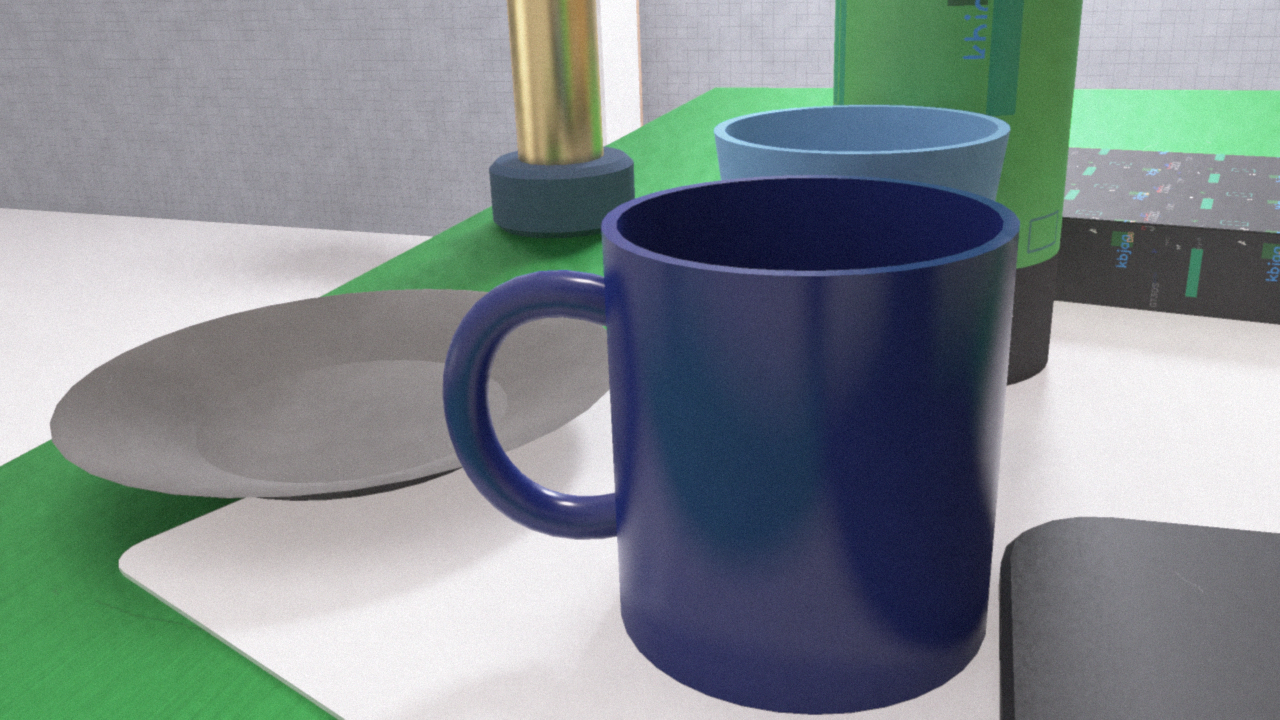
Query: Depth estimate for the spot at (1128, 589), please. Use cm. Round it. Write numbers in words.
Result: twenty-four centimetres
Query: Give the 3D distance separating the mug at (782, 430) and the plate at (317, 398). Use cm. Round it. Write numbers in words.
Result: twenty-two centimetres
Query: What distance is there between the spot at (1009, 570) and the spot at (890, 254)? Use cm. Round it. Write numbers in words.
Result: eight centimetres
